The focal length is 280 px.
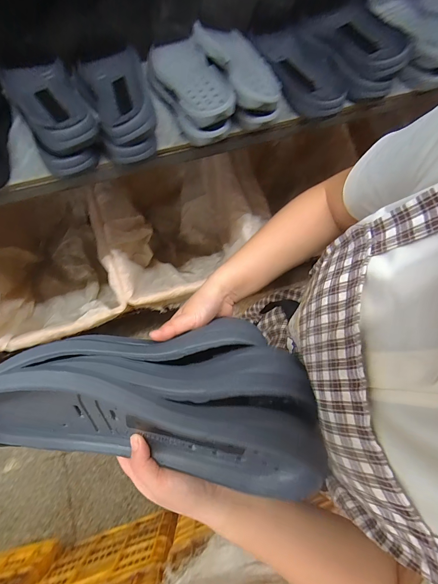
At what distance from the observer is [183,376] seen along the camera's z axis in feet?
0.86

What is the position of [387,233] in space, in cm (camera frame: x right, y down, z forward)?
(12.3, -4.2, 21.8)

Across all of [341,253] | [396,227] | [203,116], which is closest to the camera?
[396,227]

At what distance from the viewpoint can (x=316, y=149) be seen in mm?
1192

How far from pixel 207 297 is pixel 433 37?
0.68m

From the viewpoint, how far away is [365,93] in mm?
565

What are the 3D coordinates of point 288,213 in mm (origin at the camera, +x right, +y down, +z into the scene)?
(87, -100, 372)

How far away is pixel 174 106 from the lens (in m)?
0.53

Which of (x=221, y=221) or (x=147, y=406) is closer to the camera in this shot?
(x=147, y=406)

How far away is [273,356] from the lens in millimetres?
286

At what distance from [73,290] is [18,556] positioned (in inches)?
39.82

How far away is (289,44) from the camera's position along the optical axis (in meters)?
0.62

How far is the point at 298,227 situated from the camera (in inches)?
14.29

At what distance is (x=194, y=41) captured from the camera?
57.1cm

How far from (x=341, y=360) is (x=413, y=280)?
0.237 feet

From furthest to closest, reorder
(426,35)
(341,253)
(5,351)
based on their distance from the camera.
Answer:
1. (5,351)
2. (426,35)
3. (341,253)

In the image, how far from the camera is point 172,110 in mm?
538

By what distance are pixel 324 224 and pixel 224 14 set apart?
776 mm

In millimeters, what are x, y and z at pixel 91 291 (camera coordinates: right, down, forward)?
(-537, 0, 1125)

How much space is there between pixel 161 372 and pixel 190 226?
1000 mm

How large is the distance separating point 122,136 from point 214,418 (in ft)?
1.45

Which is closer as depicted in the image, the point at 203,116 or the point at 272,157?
the point at 203,116

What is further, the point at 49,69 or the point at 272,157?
the point at 272,157
